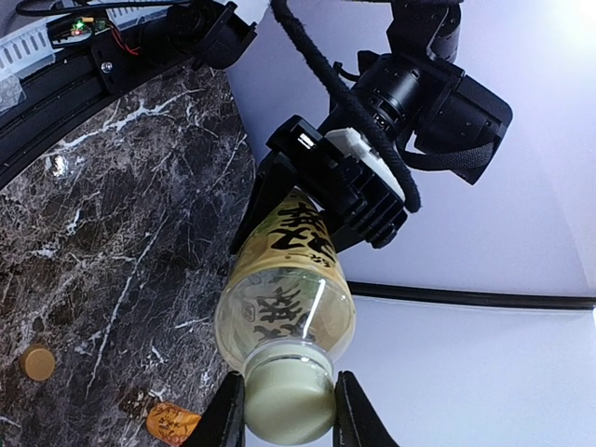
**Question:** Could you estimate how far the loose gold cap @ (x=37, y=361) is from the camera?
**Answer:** About 241 millimeters

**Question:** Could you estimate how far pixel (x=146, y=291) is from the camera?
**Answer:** About 406 millimeters

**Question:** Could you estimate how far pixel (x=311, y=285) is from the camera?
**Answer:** About 126 millimeters

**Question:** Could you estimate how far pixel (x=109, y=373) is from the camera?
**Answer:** About 339 millimeters

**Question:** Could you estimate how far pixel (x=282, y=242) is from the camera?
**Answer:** About 152 millimeters

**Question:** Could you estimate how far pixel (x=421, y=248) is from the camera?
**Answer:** About 743 millimeters

